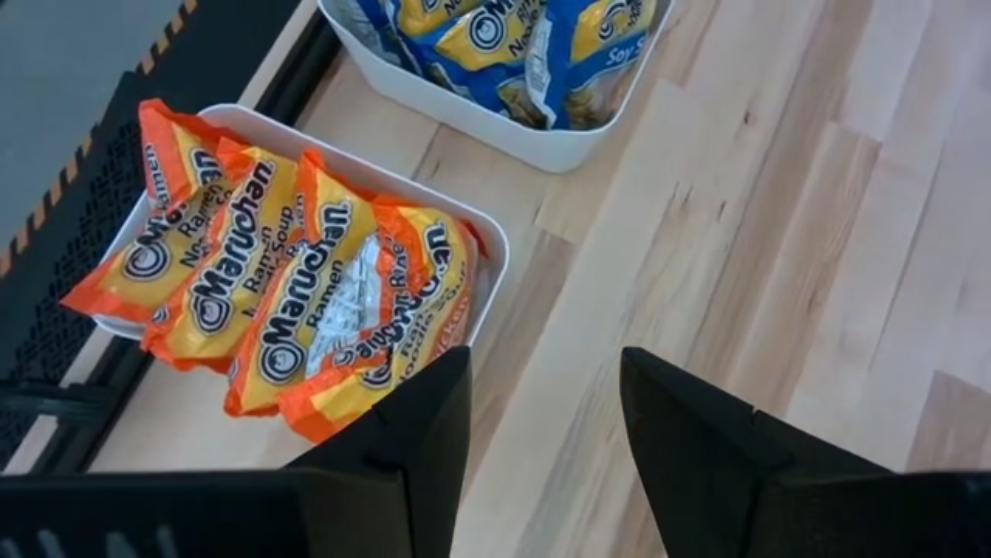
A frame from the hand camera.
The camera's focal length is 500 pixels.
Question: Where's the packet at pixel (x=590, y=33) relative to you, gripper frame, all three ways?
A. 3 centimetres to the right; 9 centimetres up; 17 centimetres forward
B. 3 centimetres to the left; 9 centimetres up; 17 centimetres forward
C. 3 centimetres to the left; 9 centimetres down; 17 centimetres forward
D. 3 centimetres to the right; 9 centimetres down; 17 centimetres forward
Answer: A

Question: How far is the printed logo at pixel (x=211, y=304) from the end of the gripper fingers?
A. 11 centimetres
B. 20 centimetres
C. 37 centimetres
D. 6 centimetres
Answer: B

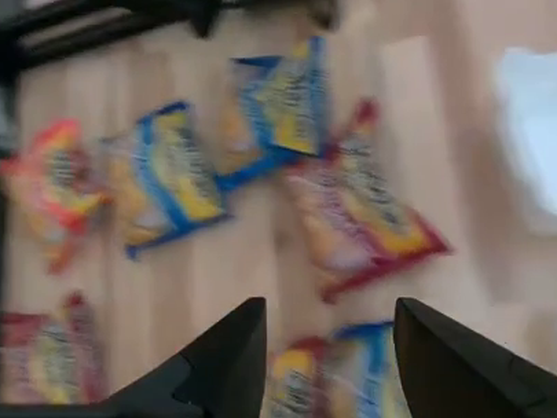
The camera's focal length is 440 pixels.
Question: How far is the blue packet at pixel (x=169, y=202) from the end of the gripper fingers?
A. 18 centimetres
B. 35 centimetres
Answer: B

